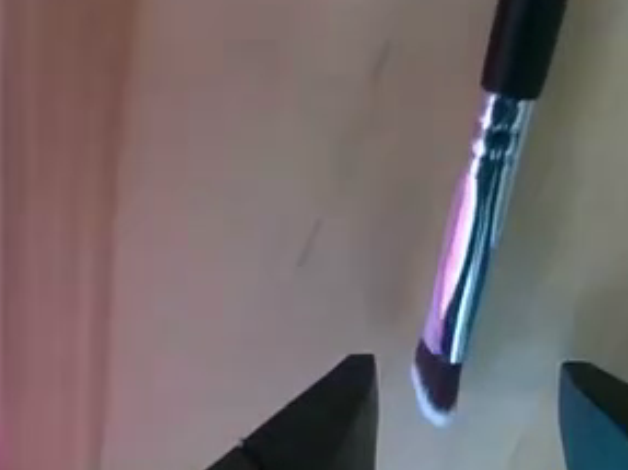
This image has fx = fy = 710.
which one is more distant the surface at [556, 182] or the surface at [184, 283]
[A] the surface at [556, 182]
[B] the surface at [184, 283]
B
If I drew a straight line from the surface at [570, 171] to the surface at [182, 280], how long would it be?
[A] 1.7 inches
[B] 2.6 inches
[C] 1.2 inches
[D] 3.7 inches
B
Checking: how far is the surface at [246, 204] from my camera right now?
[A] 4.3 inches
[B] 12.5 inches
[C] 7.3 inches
A
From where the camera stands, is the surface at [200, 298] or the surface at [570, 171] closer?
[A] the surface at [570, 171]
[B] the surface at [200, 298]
A
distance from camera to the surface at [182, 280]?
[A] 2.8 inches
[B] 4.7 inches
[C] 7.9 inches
B
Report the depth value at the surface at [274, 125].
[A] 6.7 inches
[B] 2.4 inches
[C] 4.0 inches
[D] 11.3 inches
C
